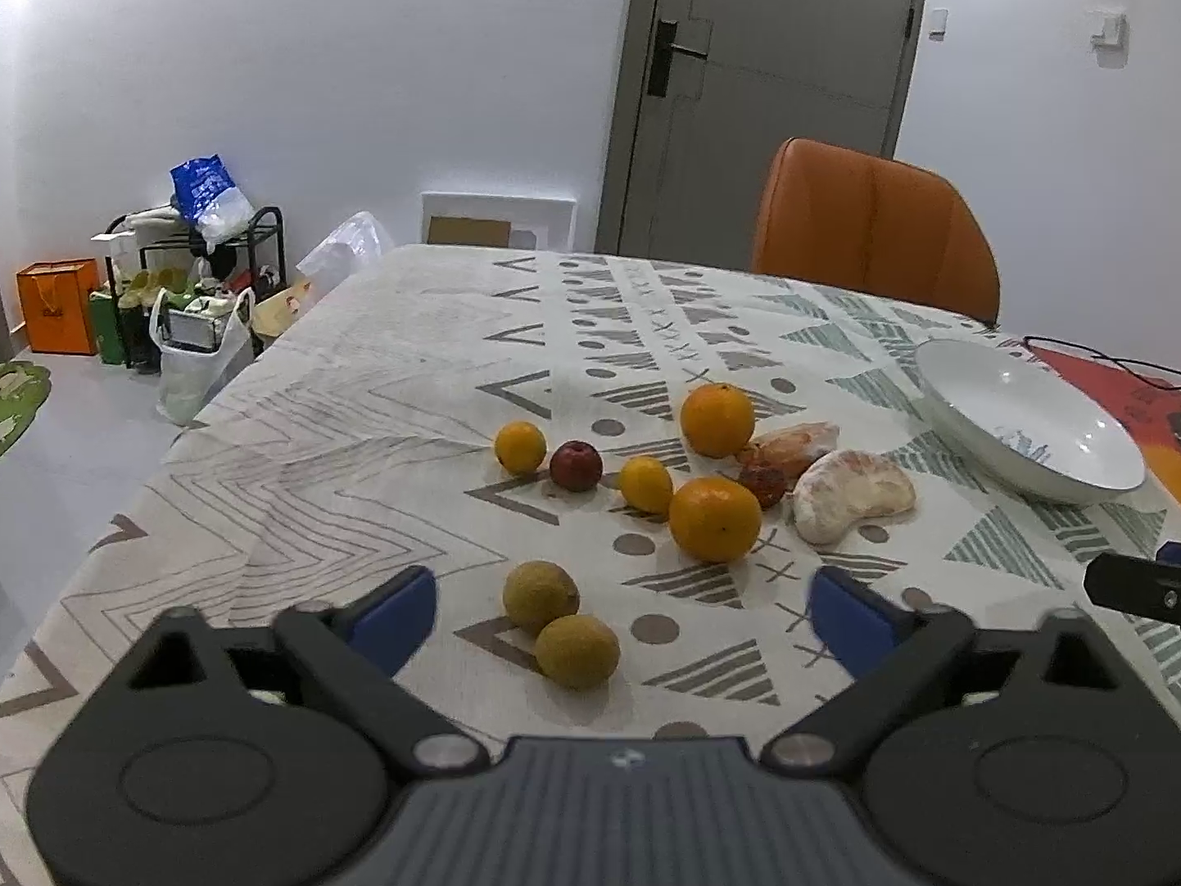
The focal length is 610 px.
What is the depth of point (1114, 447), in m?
0.364
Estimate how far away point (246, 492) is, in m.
0.243
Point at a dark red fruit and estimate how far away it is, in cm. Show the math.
Pixel: (576, 465)
Opposite edges: (548, 467), (603, 467)
Size in pixels = 603 - 548 = 55 px
Physical size ≈ 2.6 cm
Distance = focal length * physical size / size in pixels = 610 * 2.6 / 55 = 28.8 cm
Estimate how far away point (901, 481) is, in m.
0.309
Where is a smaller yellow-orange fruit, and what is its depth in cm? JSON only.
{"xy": [646, 485], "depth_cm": 27.4}
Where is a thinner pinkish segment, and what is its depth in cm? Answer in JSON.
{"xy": [796, 443], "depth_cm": 31.7}
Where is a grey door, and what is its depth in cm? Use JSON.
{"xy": [788, 54], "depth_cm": 150.2}
